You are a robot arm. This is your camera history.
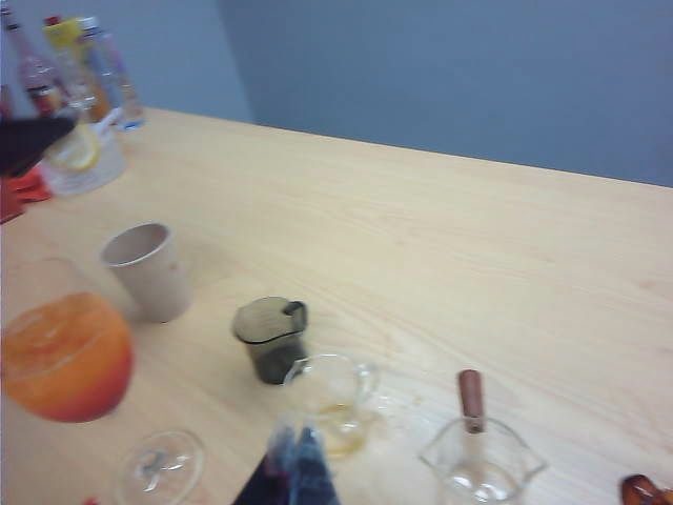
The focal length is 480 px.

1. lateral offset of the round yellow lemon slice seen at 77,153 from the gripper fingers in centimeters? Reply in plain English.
Roughly 24.5 centimeters to the left for the round yellow lemon slice seen at 77,153.
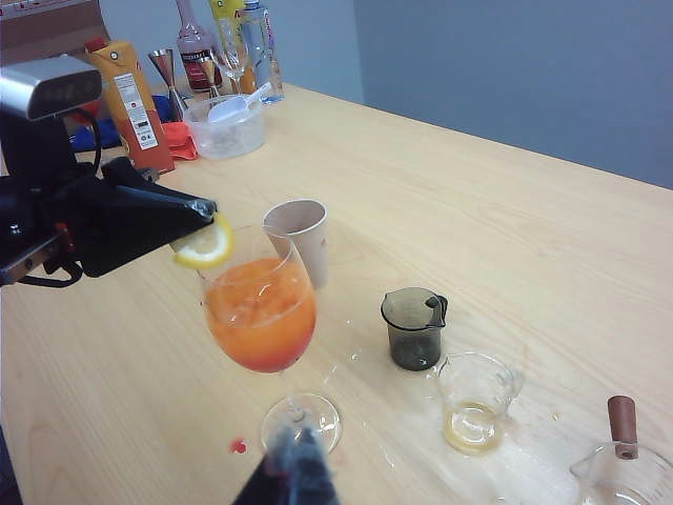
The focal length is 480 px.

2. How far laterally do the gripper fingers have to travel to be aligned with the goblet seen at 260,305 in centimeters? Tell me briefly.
Roughly 4.9 centimeters to the left.
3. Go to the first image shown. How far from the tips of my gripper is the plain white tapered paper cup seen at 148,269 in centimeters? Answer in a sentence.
The fingertips are 44.1 centimeters from the plain white tapered paper cup seen at 148,269.
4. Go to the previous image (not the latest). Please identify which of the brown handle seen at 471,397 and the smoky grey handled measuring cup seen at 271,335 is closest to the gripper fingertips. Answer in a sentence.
The closer one is the brown handle.
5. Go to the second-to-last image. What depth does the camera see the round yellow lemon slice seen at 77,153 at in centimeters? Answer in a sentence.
It's roughly 44.6 centimeters from the lens.
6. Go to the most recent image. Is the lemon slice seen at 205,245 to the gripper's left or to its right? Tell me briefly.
Looks like left.
